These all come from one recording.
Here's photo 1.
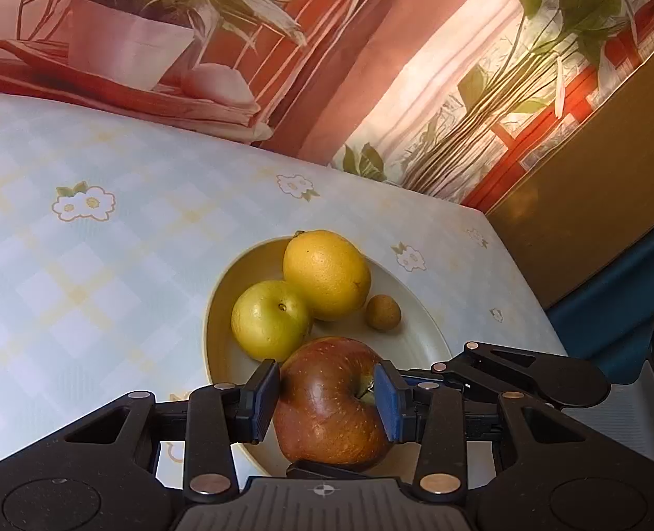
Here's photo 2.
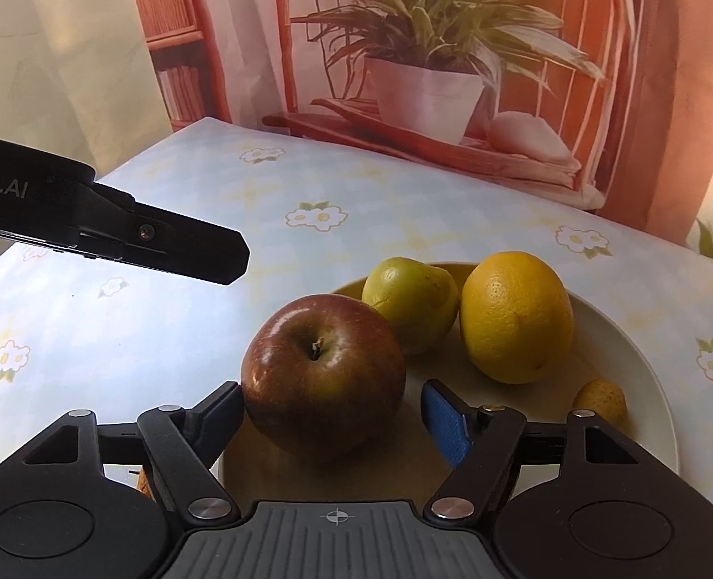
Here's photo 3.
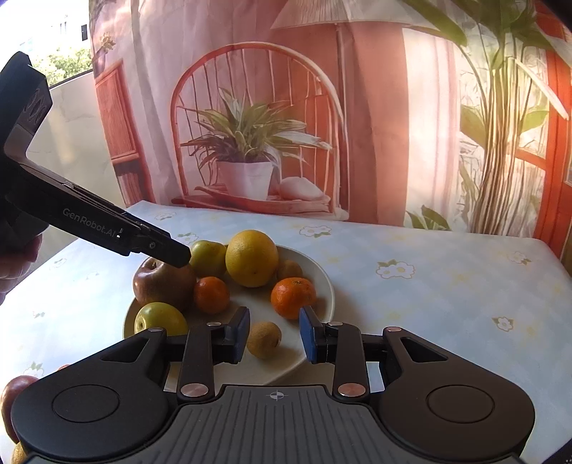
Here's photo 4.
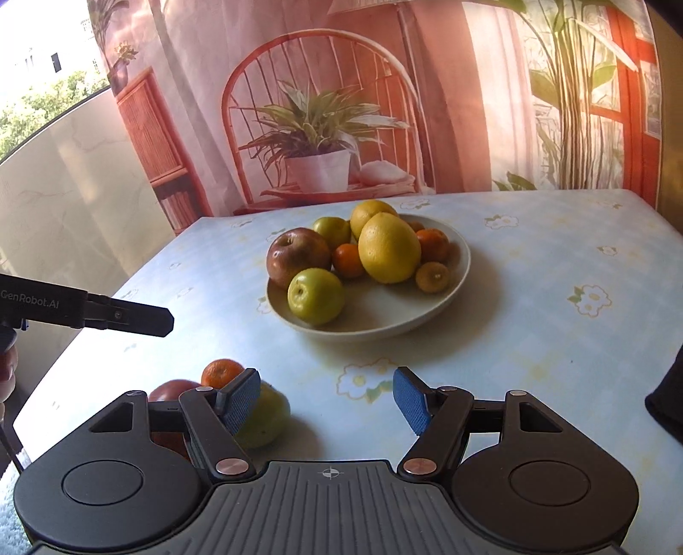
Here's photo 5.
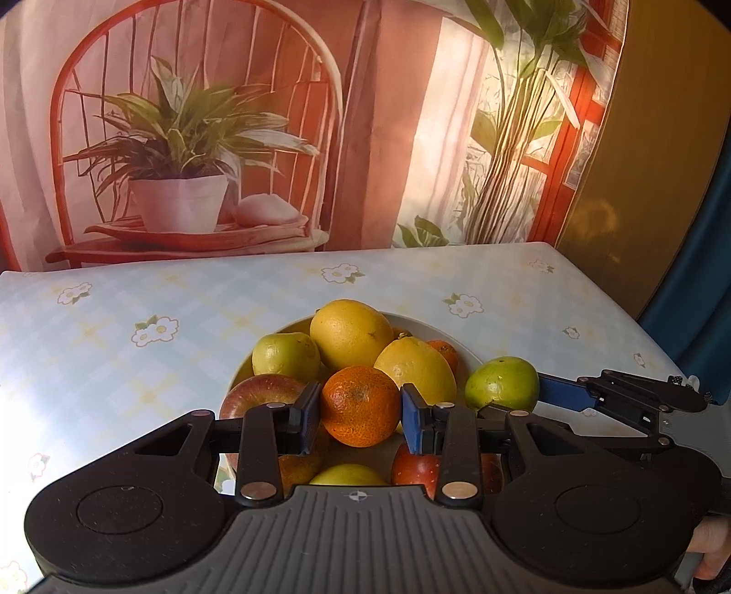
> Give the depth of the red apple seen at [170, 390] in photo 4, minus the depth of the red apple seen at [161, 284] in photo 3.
-0.048 m
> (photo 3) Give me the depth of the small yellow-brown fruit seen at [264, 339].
0.196 m
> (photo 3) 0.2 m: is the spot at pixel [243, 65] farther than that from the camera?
Yes
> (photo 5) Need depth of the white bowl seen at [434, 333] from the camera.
0.254 m
